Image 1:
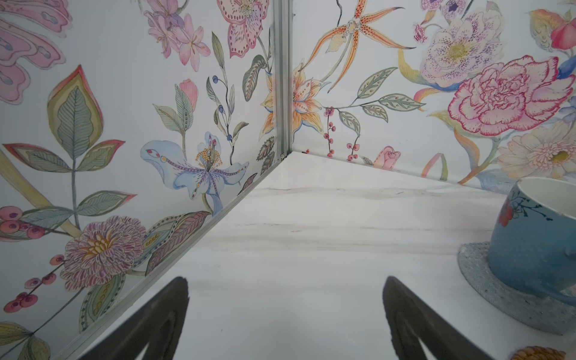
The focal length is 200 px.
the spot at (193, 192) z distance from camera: 36 cm
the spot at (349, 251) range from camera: 28 cm
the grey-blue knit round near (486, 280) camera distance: 24 cm
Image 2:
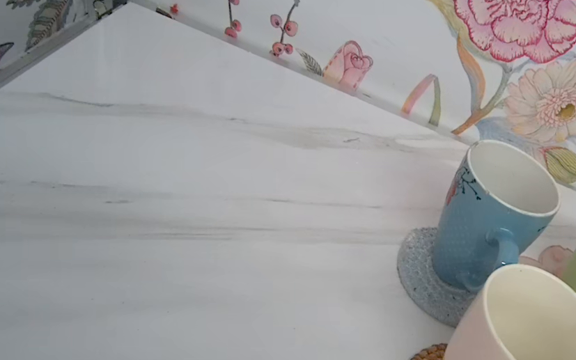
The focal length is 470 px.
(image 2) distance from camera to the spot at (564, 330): 26 cm
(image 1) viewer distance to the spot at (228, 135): 41 cm
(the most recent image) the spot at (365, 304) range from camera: 36 cm
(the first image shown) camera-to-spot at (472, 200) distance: 38 cm
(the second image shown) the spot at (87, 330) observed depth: 32 cm
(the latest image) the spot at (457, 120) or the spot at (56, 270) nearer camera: the spot at (56, 270)
